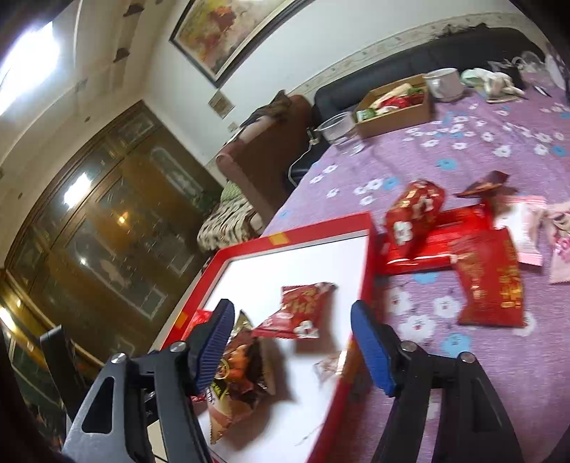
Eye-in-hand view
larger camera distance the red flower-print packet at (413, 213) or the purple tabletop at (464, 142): purple tabletop
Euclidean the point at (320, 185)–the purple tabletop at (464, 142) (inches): 9.7
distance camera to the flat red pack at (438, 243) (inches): 5.5
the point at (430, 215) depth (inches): 5.6
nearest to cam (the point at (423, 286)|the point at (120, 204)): point at (423, 286)
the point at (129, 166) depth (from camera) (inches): 94.5
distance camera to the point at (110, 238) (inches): 86.0
